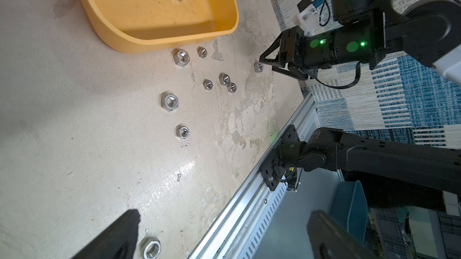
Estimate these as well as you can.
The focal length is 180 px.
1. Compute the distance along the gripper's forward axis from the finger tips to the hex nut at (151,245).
3.3 in.
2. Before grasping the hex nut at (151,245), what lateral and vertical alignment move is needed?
4.2 in left; 6.8 in down.
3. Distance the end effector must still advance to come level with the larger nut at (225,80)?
12.1 in.
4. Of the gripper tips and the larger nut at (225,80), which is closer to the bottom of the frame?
The gripper tips.
